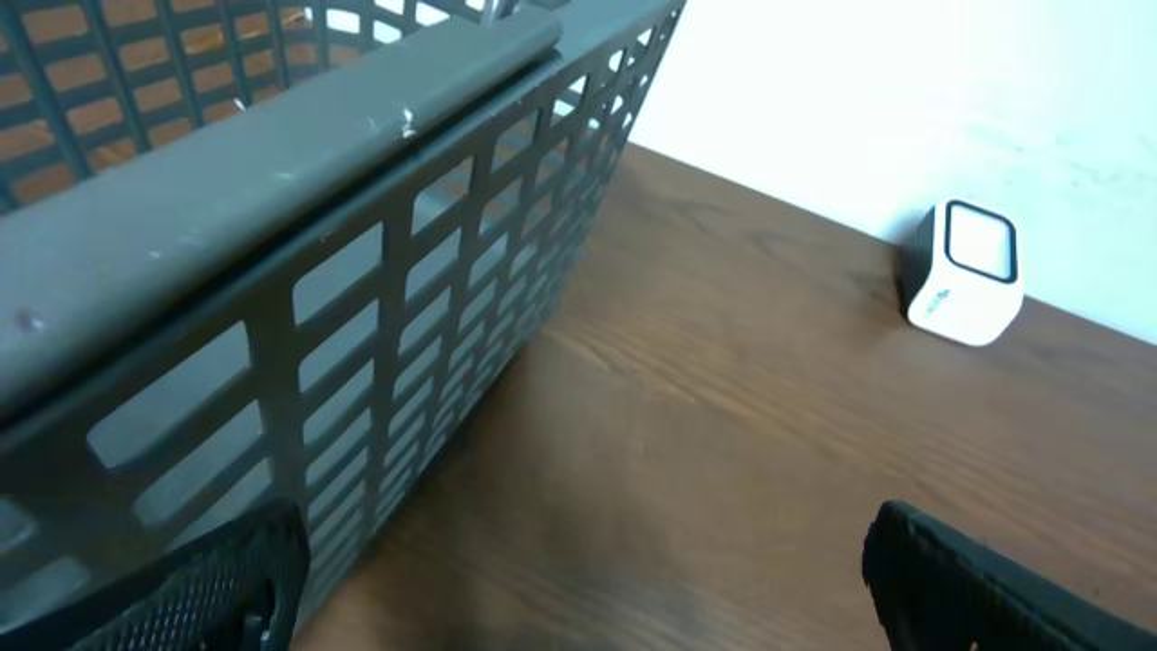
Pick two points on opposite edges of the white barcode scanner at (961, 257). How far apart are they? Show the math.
True size ≈ 13.6 cm
Opposite edges: (961, 201), (961, 342)
Size in pixels = 342 − 201 = 141 px
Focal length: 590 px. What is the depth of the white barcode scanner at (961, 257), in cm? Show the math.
Distance from the camera = focal length × true size ÷ size in pixels = 590 × 13.6 ÷ 141 = 56.9 cm
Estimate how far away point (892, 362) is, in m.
0.512
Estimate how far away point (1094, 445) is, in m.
0.503
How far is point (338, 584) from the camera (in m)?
0.288
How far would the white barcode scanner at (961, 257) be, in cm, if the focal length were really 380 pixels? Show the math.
Distance from the camera = focal length × true size ÷ size in pixels = 380 × 13.6 ÷ 141 = 36.7 cm
